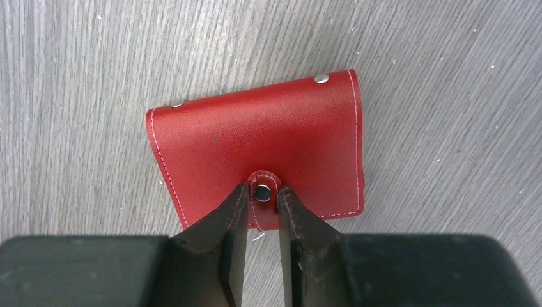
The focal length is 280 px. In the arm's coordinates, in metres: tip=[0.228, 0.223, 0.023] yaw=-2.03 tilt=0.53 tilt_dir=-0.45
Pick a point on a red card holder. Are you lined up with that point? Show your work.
Red card holder: pixel (271, 135)
Going straight down, the gripper lands at: (262, 178)
Gap right in the picture ≈ 0.006 m
Gap up in the picture ≈ 0.032 m
Picture right, in the arm's axes = (cos(yaw), sin(yaw)) = (cos(-2.03), sin(-2.03)) = (-0.443, -0.896)
Picture up, in the arm's axes = (-sin(yaw), cos(yaw)) = (0.896, -0.443)
Move = gap right · picture right + gap up · picture up = 0.006 · (-0.443, -0.896) + 0.032 · (0.896, -0.443) = (0.026, -0.020) m
Goal = tip + move = (0.228, 0.223) + (0.026, -0.020) = (0.254, 0.203) m
Distance to move = √(0.026² + (-0.020)²) = 0.033 m
Lined up (within 0.02 m)? 0.033 ≥ 0.02, so no
